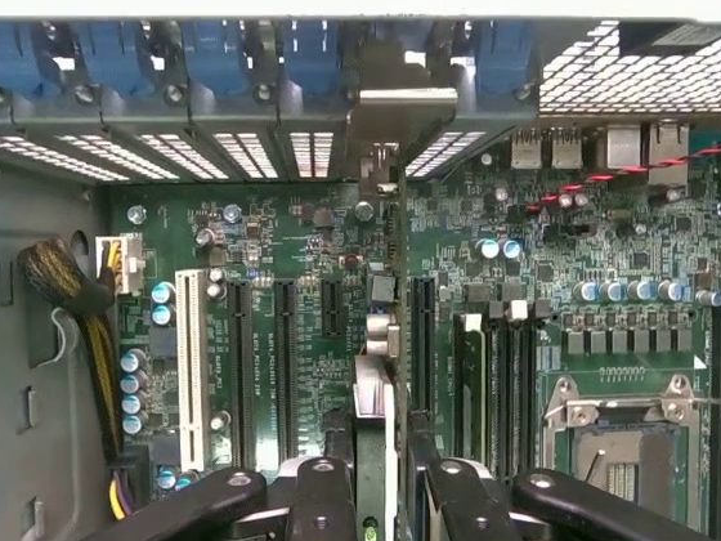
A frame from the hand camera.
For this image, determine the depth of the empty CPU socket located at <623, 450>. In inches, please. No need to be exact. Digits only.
9
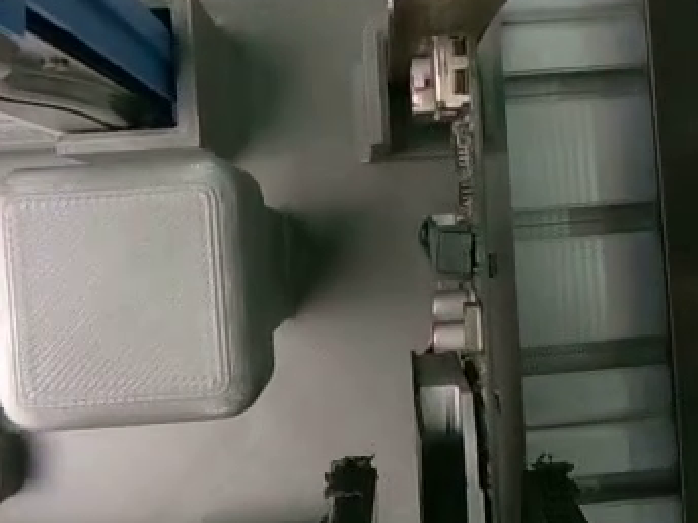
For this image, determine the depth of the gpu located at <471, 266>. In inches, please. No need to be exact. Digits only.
6
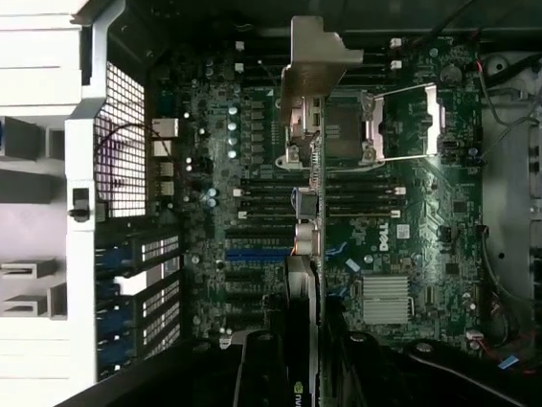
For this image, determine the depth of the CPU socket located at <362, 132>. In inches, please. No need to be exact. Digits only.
14
